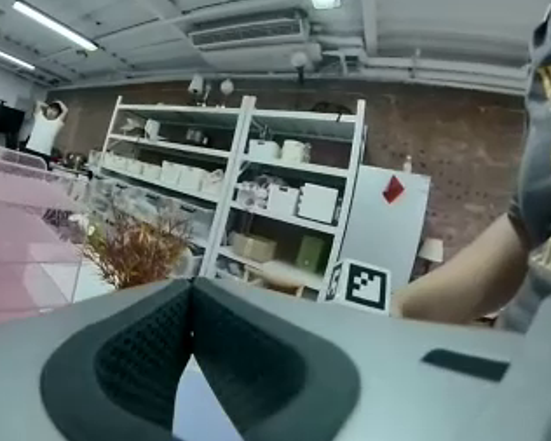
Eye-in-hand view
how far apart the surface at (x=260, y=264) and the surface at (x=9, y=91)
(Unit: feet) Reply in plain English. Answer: Estimated: 19.6 feet.
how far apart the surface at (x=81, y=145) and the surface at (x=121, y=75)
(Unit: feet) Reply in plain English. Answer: Estimated: 5.2 feet.
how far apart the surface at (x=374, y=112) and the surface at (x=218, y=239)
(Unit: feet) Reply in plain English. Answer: Estimated: 6.5 feet.
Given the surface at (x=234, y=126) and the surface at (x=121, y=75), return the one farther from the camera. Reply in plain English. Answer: Looks like the surface at (x=121, y=75).
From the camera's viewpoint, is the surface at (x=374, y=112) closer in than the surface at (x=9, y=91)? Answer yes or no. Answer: Yes
